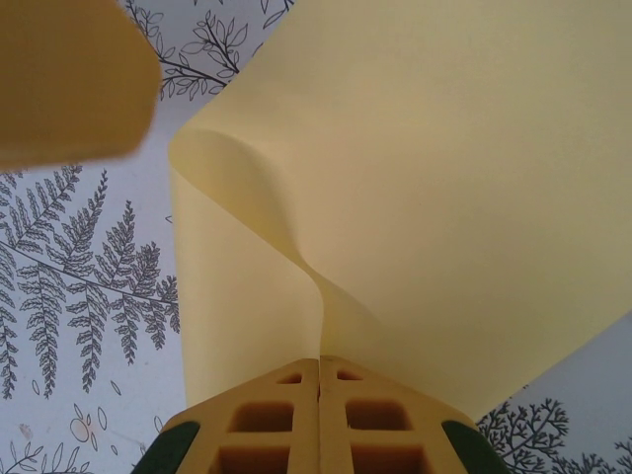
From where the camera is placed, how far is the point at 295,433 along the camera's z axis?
0.200 feet

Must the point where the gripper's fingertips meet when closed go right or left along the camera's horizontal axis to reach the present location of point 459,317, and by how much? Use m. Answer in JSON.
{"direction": "right", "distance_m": 0.030}

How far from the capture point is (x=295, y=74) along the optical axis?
0.311 ft

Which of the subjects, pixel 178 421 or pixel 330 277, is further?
pixel 330 277

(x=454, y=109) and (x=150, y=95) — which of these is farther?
(x=454, y=109)

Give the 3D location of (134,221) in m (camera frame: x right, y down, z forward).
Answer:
(-0.053, -0.004, 0.113)

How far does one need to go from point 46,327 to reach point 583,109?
0.523 ft

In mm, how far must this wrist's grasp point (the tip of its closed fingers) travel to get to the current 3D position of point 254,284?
28

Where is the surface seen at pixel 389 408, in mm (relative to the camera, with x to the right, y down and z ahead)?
(13, 32, 72)

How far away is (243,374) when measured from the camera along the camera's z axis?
3.96 inches

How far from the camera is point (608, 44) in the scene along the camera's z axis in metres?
0.074

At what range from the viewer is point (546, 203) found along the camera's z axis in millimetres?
77

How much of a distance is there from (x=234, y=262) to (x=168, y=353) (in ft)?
0.115

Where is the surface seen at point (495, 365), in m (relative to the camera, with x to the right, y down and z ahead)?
(0.038, 0.027, 0.082)

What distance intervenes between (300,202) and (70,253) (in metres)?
0.080

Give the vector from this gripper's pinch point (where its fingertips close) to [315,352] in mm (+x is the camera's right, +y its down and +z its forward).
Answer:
(-1, -6, 1)

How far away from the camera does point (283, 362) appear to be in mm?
97

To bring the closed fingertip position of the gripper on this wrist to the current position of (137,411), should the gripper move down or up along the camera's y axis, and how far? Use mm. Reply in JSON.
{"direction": "down", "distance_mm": 18}

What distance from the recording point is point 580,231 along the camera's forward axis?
7.6 cm

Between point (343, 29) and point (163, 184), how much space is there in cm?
6.3

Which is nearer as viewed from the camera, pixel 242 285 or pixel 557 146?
pixel 557 146

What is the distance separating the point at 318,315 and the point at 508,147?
0.056 m

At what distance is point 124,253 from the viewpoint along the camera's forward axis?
11.4 centimetres

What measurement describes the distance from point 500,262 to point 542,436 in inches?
1.48

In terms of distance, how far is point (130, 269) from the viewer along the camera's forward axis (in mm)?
114
